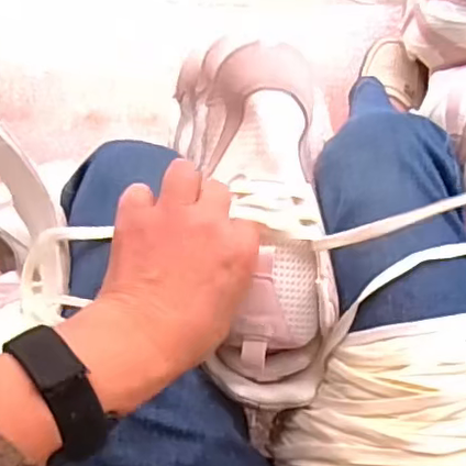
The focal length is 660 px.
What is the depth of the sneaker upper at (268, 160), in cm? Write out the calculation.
Endpoints: (249, 39), (263, 412)
Actual span ≈ 25.0 cm
Apparent span = √((263 - 249)² + (412 - 39)²) = 373 px
Distance from the camera = focal length · actual span / apparent span = 660 · 25.0 / 373 = 44.2 cm
